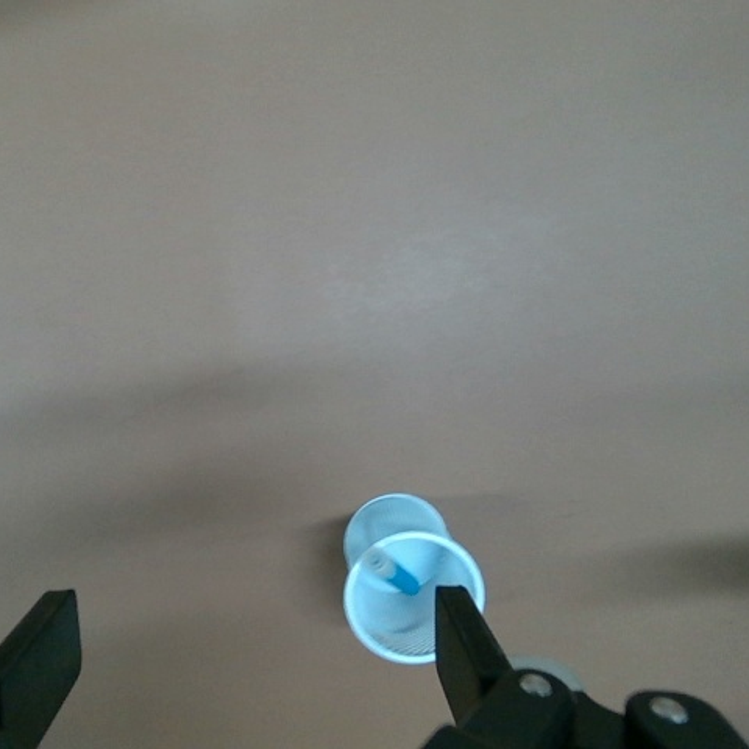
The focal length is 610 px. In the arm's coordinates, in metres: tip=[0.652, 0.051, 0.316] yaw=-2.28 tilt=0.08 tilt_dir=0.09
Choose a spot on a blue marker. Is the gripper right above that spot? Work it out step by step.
Blue marker: pixel (392, 570)
Where the gripper would land: (302, 428)
Gap right in the picture ≈ 0.070 m
Gap up in the picture ≈ -0.112 m
Picture right, in the arm's axes = (cos(yaw), sin(yaw)) = (cos(-2.28), sin(-2.28)) = (-0.651, -0.759)
Picture up, in the arm's axes = (-sin(yaw), cos(yaw)) = (0.759, -0.651)
Move = gap right * picture right + gap up * picture up = 0.070 * (-0.651, -0.759) + (-0.112) * (0.759, -0.651) = (-0.131, 0.020) m
Target = tip + move = (0.652, 0.051) + (-0.131, 0.020) = (0.521, 0.071) m
Length of the move = sqrt((-0.131)^2 + 0.020^2) = 0.133 m
Lined up (within 0.02 m)? 0.133 >= 0.02, so no
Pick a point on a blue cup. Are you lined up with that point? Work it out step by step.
Blue cup: pixel (417, 621)
Where the gripper would land: (302, 428)
Gap right in the picture ≈ 0.083 m
Gap up in the picture ≈ -0.134 m
Picture right, in the arm's axes = (cos(yaw), sin(yaw)) = (cos(-2.28), sin(-2.28)) = (-0.651, -0.759)
Picture up, in the arm's axes = (-sin(yaw), cos(yaw)) = (0.759, -0.651)
Move = gap right * picture right + gap up * picture up = 0.083 * (-0.651, -0.759) + (-0.134) * (0.759, -0.651) = (-0.156, 0.024) m
Target = tip + move = (0.652, 0.051) + (-0.156, 0.024) = (0.496, 0.075) m
Length of the move = sqrt((-0.156)^2 + 0.024^2) = 0.158 m
Lined up (within 0.02 m)? 0.158 >= 0.02, so no
